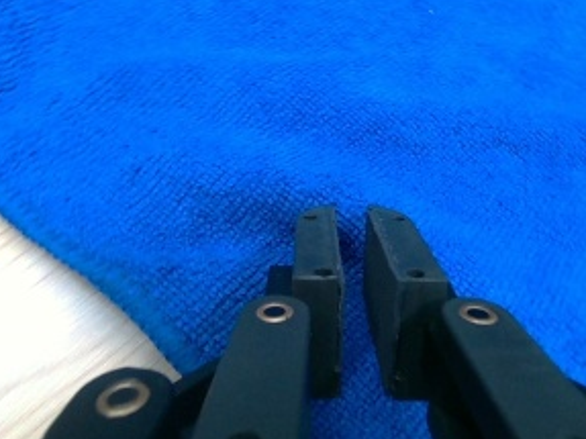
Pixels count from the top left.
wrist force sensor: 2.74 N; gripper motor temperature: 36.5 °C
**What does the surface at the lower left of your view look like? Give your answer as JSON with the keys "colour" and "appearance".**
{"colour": "pale beige", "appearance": "light wood grain"}

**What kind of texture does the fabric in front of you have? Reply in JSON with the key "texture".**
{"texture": "soft and fuzzy, with a fine woven pattern"}

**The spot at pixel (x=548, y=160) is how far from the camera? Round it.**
18 cm.

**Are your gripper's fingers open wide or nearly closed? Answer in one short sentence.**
My gripper is nearly closed, with just a narrow gap between the fingers.

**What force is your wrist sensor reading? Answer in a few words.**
2.74 N

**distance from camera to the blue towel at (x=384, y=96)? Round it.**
18 cm.

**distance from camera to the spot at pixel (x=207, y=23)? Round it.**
18 cm.

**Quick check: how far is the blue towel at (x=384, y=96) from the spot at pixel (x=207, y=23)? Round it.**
8 cm.

